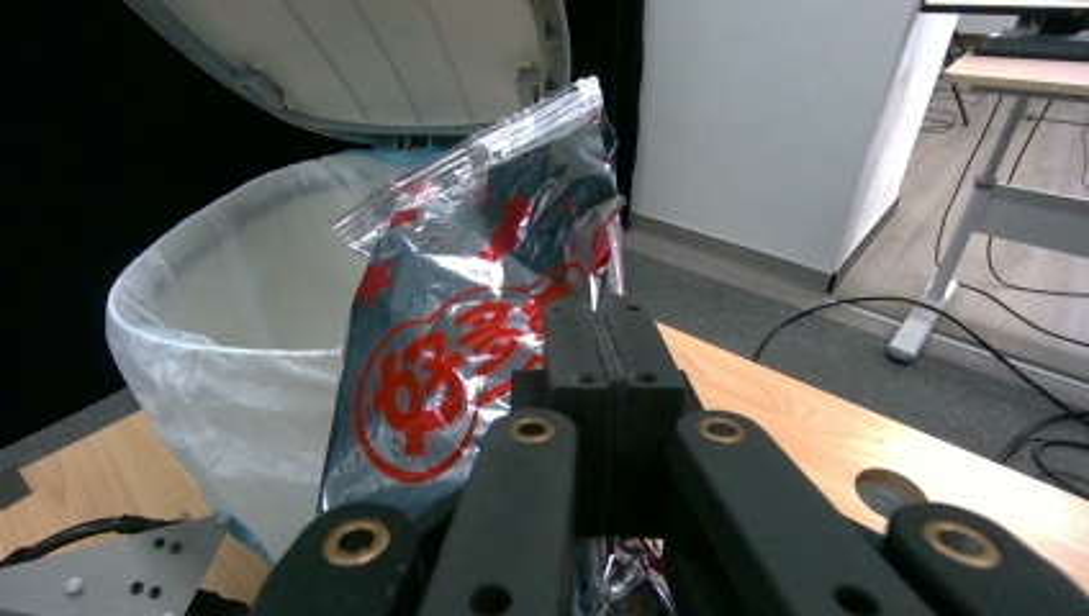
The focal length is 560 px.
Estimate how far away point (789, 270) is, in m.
1.808
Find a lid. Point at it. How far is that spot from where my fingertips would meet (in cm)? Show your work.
Where the fingertips would meet: at (587, 340), depth ≈ 11.2 cm
Lid: at (373, 70), depth ≈ 29.4 cm
Ahead = object depth − fingertip depth = 29.4 − 11.2 = 18.2 cm
Right of the fingertips ≈ -9.9 cm
Down from the fingertips ≈ -13.2 cm
Straight-line distance = √(ahead² + right² + down²) = √(18.2² + (-9.9)² + (-13.2)²) = 24.6 cm
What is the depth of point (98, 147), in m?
1.017
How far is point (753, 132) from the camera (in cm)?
168.1
